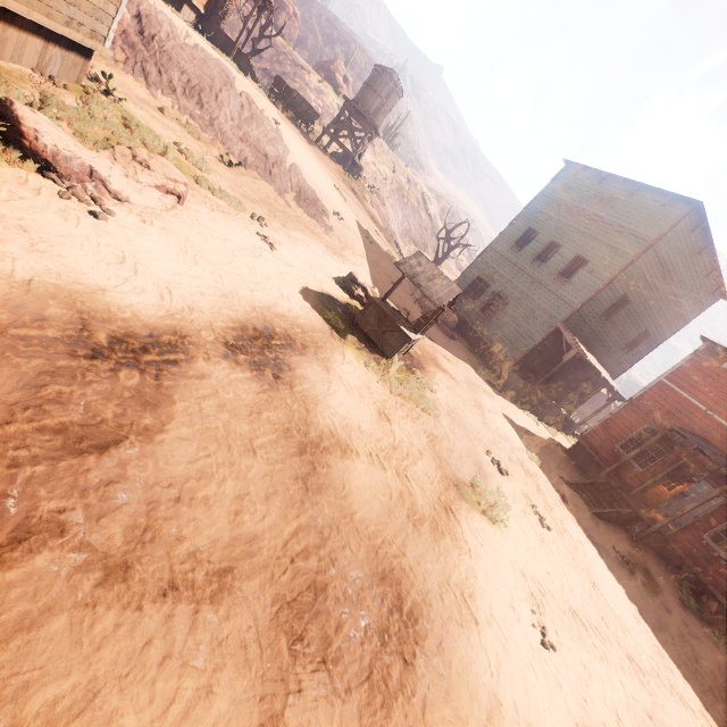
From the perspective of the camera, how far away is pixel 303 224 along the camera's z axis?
14.1 m

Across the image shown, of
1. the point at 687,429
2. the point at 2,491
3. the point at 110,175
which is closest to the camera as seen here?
the point at 2,491

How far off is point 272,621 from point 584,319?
1977cm

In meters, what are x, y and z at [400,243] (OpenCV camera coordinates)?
(3.81, -12.38, 37.56)

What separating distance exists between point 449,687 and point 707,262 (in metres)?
23.3

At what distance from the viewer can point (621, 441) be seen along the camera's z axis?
49.6ft

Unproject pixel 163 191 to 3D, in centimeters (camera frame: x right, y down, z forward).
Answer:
(-374, -321, 679)

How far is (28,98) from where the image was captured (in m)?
5.91

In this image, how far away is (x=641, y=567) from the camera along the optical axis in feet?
33.7

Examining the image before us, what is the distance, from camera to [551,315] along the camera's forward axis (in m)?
18.3

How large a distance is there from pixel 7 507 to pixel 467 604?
169 inches

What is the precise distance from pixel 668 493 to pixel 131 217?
19047 millimetres

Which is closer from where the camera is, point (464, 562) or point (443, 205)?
point (464, 562)

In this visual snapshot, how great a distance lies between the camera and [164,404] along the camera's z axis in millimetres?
3441

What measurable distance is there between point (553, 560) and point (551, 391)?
15499mm

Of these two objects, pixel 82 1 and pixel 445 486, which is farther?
pixel 82 1

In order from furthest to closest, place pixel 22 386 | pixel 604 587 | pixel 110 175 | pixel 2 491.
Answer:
pixel 604 587 > pixel 110 175 > pixel 22 386 > pixel 2 491

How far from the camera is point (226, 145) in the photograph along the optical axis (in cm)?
1322

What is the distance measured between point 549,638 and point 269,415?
15.4 ft

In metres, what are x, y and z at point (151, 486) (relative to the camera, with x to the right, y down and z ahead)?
(-1.63, 0.95, 2.80)

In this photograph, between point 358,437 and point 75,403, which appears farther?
point 358,437

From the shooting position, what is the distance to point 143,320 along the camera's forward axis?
4.08 m

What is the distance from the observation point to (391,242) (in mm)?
26797
